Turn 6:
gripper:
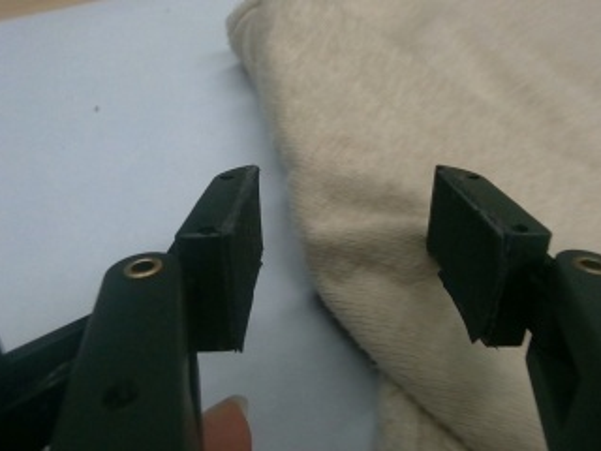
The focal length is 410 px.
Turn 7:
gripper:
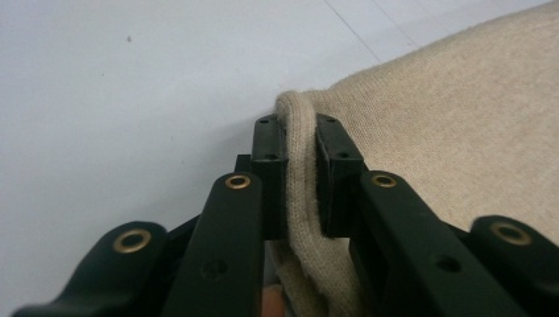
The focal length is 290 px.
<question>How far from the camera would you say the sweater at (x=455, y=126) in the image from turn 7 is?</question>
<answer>0.124 m.</answer>
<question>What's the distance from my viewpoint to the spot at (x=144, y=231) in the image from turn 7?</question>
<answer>0.064 m.</answer>
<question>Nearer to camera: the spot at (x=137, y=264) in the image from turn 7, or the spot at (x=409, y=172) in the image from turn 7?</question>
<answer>The spot at (x=137, y=264) in the image from turn 7.</answer>
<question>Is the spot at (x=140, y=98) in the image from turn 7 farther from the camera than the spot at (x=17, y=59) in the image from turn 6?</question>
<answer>Nope.</answer>
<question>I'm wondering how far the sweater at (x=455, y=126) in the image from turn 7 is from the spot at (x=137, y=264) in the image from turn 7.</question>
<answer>0.130 m.</answer>
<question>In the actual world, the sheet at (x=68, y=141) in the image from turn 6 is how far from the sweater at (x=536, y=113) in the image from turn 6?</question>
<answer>0.189 m.</answer>
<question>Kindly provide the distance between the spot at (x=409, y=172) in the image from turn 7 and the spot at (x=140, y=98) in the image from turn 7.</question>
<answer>0.111 m.</answer>
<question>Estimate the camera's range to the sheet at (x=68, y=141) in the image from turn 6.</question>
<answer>0.163 m.</answer>
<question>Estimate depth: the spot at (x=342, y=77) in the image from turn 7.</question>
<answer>0.141 m.</answer>
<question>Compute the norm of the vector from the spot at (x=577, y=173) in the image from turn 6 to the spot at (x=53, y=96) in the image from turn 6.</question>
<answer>0.214 m.</answer>
